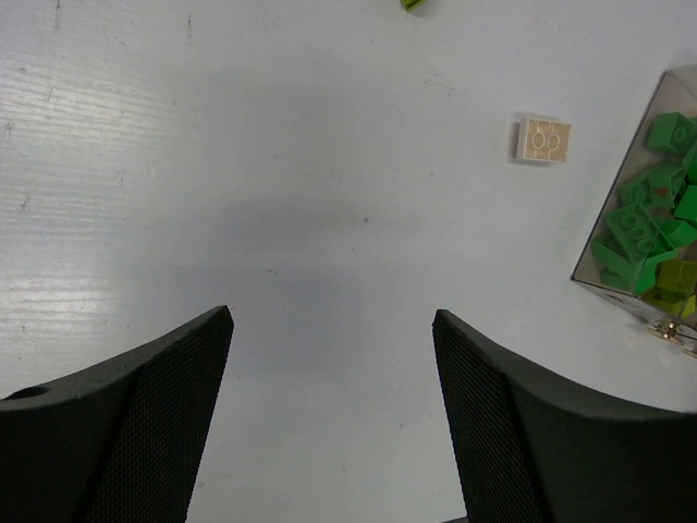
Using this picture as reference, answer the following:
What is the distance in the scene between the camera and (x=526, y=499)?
74 millimetres

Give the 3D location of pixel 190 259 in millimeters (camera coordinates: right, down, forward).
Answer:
(-98, -3, 266)

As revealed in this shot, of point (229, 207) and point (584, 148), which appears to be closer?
point (229, 207)

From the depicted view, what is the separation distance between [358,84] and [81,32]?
0.161 metres

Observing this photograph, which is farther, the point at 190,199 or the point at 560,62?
the point at 560,62

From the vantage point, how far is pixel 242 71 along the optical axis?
256 mm

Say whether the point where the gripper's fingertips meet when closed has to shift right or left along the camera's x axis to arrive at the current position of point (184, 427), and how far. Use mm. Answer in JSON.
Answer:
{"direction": "left", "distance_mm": 36}

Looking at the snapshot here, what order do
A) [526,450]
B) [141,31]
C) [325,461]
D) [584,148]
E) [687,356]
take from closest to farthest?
[526,450] < [141,31] < [325,461] < [584,148] < [687,356]

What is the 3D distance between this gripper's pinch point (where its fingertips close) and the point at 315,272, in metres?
0.152

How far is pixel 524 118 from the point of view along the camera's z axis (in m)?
0.330

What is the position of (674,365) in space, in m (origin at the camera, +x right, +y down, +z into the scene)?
(0.390, 0.121, 0.502)

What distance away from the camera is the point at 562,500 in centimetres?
6.4

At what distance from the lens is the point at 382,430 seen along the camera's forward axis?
351 mm

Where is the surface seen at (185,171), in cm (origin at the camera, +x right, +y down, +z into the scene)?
(-9.7, -5.6, 25.5)

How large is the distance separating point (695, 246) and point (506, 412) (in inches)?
19.15

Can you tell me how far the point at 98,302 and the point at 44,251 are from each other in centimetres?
4.0

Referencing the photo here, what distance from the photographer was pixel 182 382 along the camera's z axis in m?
0.108

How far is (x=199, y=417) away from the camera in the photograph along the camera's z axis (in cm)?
12.0

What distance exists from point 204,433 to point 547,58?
14.51 inches

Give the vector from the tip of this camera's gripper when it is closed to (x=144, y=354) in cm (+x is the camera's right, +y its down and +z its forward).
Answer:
(-4.2, 0.4, -5.0)

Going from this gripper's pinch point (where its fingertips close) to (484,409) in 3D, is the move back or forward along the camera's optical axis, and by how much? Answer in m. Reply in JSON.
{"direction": "back", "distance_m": 0.054}

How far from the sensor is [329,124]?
28.4 cm

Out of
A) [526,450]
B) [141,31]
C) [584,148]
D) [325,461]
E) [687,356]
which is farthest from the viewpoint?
[687,356]

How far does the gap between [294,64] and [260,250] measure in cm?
12.0

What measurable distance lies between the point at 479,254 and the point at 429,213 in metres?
0.062

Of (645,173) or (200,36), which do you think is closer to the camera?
(200,36)

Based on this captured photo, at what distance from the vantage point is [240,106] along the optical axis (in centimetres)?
26.0
